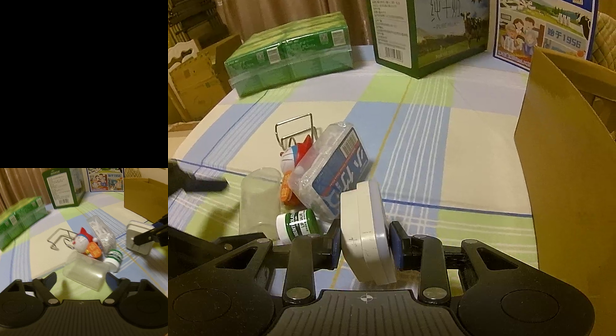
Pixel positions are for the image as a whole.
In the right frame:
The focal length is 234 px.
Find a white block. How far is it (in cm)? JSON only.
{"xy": [366, 235], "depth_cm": 11.7}
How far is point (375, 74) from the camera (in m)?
0.425
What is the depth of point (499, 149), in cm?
25.4
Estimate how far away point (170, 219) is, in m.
0.245
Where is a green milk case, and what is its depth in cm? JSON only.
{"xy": [422, 19], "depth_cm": 31.6}
